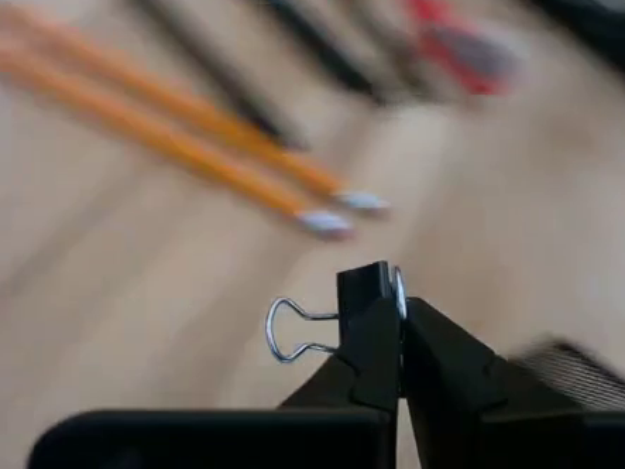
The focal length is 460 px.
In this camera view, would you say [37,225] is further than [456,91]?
No

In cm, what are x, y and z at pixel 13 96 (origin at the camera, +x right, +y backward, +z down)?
(-11.1, -18.0, -5.1)

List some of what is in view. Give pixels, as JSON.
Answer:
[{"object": "small black binder clip", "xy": [371, 298]}]

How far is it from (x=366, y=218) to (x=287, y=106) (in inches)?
2.76

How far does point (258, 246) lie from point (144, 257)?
4.3 cm

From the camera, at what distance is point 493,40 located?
357mm

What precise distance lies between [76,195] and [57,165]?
14mm

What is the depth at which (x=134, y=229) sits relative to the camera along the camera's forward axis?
0.172 m

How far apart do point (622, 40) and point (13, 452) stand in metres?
0.526

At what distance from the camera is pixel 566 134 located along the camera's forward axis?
1.077 ft

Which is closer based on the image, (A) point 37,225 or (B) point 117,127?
(A) point 37,225

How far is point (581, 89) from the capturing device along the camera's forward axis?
0.377 m

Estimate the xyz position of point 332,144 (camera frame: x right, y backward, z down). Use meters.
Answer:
(0.010, -0.231, -0.045)

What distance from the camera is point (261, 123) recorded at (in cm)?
21.7

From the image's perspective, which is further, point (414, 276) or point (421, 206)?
point (421, 206)

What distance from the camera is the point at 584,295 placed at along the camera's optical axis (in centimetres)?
24.8

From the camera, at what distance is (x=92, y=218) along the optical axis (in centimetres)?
16.8

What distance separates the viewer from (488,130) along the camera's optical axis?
0.957 ft
